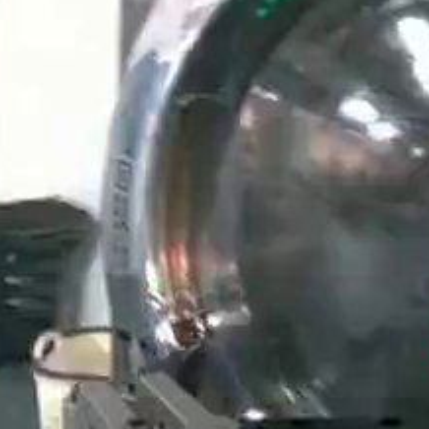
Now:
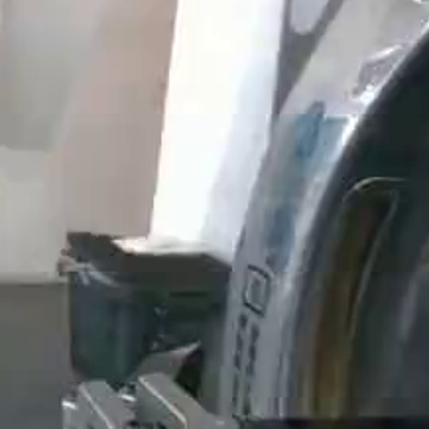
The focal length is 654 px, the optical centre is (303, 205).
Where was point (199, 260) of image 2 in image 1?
[49, 203]
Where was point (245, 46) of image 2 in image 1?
out of view
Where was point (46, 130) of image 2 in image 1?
out of view
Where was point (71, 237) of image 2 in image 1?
out of view
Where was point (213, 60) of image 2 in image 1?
[38, 8]
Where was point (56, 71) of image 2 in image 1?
out of view
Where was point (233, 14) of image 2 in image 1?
out of view
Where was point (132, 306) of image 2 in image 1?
out of view
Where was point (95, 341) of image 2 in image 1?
out of view
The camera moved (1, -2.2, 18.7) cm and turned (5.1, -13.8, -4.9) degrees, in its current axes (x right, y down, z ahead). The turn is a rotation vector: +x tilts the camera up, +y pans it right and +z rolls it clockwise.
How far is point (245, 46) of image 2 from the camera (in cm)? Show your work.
In image 1: out of view, so can't triangulate
Depth ≈ 180.9 cm
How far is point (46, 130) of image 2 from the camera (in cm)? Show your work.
In image 1: out of view, so can't triangulate
Depth ≈ 152.7 cm
